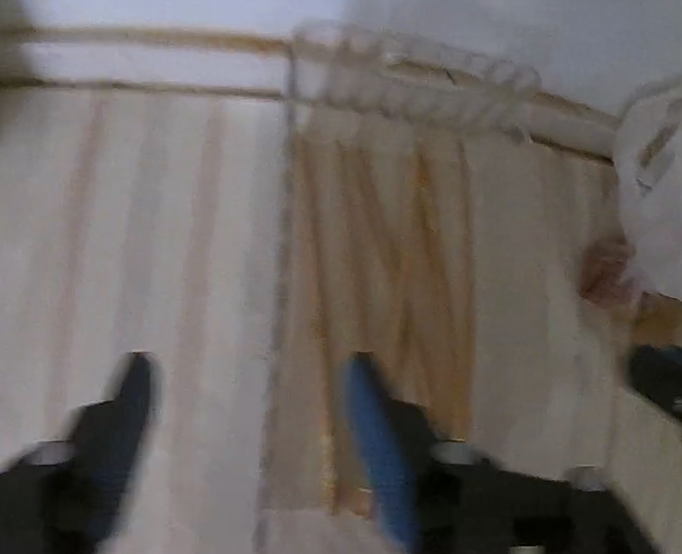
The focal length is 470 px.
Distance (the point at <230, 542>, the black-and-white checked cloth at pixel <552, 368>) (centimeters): Not in this picture
